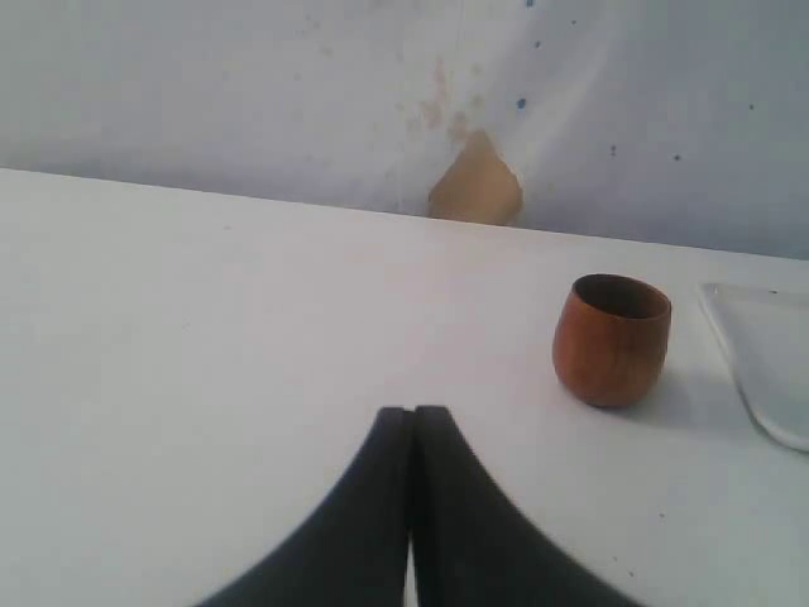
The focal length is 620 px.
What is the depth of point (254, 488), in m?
0.298
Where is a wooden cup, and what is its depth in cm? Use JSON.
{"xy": [611, 342], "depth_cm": 33.6}
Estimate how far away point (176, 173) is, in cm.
65.9
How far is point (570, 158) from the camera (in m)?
0.599
